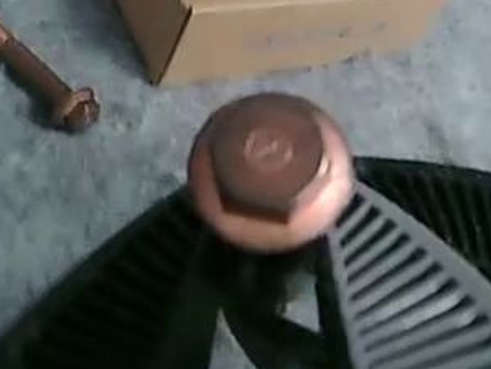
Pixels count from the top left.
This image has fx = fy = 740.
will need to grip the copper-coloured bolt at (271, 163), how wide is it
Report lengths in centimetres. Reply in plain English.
The copper-coloured bolt at (271, 163) is approximately 2.5 centimetres in width.

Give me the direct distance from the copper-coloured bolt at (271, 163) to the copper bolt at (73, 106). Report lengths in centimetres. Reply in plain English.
In the real scene, the copper-coloured bolt at (271, 163) and the copper bolt at (73, 106) are separated by 20.1 centimetres, point to point.

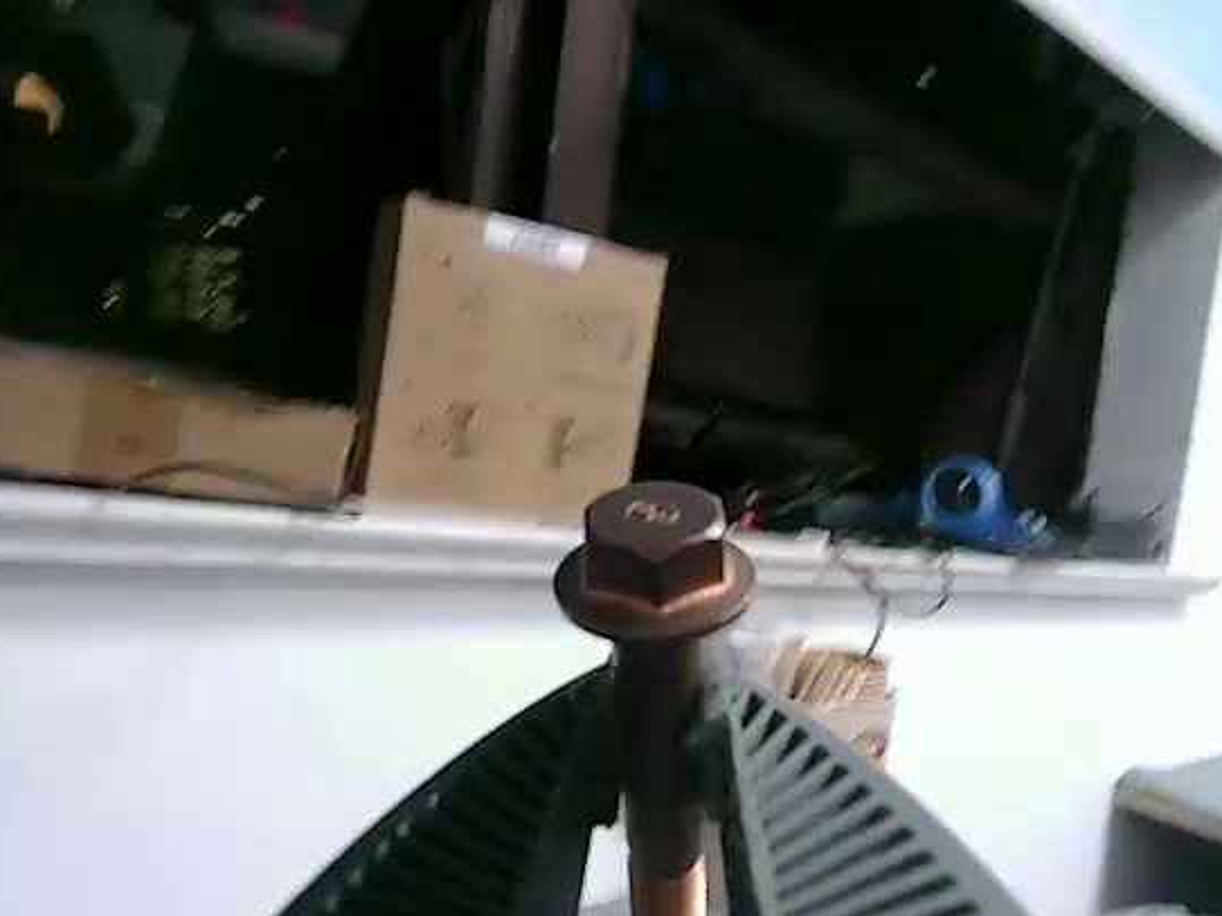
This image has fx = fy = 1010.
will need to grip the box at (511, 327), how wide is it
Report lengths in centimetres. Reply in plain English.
The box at (511, 327) is approximately 18.9 centimetres in width.

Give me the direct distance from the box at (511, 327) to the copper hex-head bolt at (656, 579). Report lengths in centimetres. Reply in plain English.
In the real scene, the box at (511, 327) and the copper hex-head bolt at (656, 579) are separated by 54.2 centimetres, point to point.

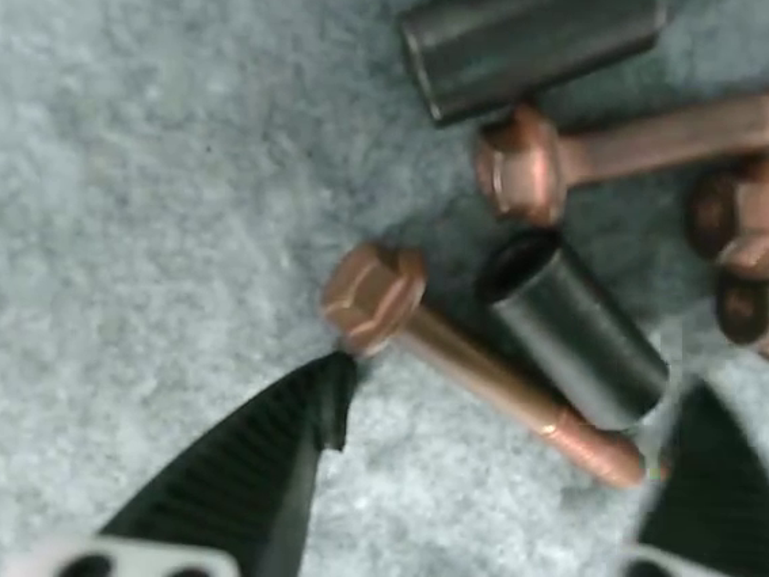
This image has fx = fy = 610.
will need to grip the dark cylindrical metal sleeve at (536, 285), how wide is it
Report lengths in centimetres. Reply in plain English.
The dark cylindrical metal sleeve at (536, 285) is approximately 1.6 centimetres in width.

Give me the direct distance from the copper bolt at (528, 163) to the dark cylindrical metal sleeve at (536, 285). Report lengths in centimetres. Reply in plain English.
In the real scene, the copper bolt at (528, 163) and the dark cylindrical metal sleeve at (536, 285) are separated by 1.9 centimetres, point to point.

